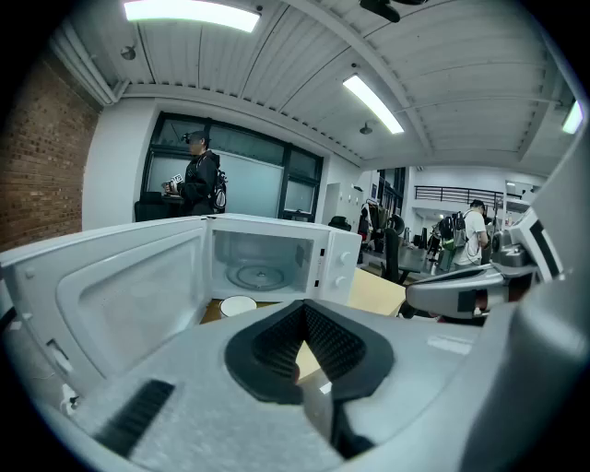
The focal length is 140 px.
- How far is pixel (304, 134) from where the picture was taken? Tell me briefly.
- From where the picture was taken, pixel (304, 134) is about 2378 mm away.
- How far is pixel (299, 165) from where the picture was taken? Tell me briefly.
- From where the picture was taken, pixel (299, 165) is about 2915 mm away.
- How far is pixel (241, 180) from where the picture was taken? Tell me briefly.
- From where the picture was taken, pixel (241, 180) is about 2396 mm away.
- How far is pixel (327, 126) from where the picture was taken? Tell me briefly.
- From where the picture was taken, pixel (327, 126) is about 2264 mm away.
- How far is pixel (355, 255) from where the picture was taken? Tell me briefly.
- From where the picture was taken, pixel (355, 255) is about 398 mm away.
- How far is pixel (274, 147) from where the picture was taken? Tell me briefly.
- From where the picture was taken, pixel (274, 147) is about 2576 mm away.
